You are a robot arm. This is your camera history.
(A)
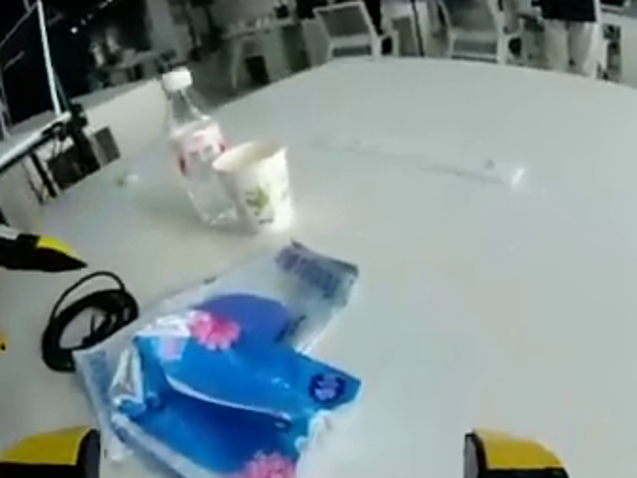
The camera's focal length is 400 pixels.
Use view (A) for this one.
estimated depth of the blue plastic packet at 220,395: 202 millimetres
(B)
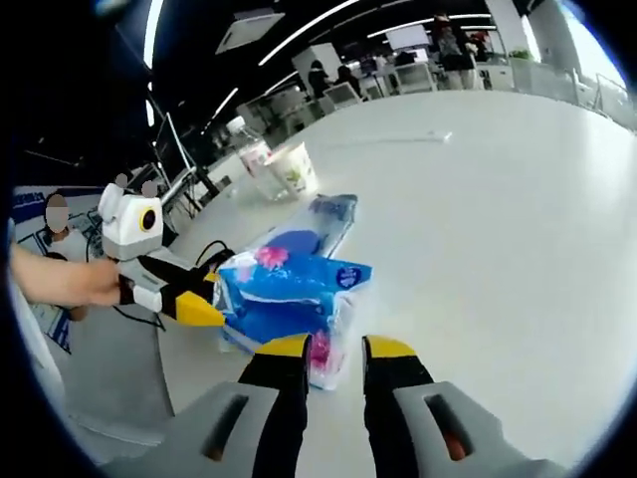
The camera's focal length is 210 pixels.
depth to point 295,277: 172 millimetres
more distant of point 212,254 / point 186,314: Point 212,254
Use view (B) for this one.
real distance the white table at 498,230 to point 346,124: 636 millimetres
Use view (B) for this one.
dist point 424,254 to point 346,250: 78 millimetres
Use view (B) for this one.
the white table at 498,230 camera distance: 146 millimetres
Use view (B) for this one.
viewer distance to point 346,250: 212 millimetres
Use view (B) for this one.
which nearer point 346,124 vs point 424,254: Point 424,254
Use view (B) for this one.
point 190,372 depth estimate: 173 millimetres
